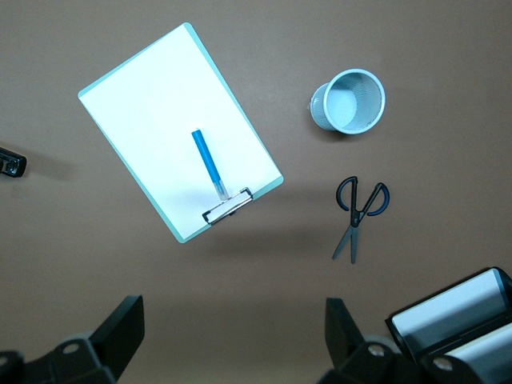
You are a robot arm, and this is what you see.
In the eye-in-hand camera, the up/down gap between the gripper's aim and the blue marker located at x=206, y=164 is 6.6 cm up.
With respect to the fingers, the blue marker located at x=206, y=164 is located on the left.
The distance from the camera to the blue marker located at x=206, y=164 is 52.8 cm.
